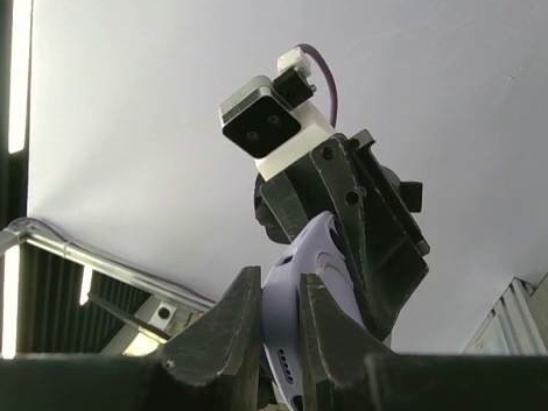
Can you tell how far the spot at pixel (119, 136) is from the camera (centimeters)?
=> 85.9 centimeters.
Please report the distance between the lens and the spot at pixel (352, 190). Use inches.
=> 10.3 inches.
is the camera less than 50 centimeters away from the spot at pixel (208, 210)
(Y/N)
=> N.
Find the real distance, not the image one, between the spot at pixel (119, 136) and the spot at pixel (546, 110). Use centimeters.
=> 71.2 centimeters.
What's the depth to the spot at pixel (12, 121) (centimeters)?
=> 256.0 centimeters.
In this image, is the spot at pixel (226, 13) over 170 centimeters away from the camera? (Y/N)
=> N.
